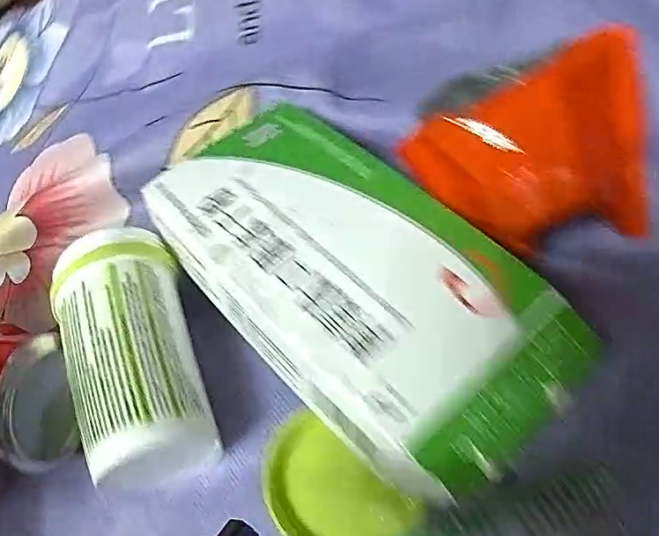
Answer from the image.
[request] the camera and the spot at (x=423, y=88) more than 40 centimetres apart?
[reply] nope
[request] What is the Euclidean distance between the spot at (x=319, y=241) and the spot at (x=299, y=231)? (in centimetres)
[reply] About 0.8 centimetres apart.
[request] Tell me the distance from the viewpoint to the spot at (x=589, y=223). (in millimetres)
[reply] 195 millimetres from the camera.
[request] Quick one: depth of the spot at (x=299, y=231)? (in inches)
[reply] I'd say 7.1 inches.
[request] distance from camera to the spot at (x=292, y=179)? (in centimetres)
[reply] About 19.4 centimetres.
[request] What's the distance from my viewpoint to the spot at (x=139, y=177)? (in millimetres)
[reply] Looks like 257 millimetres.
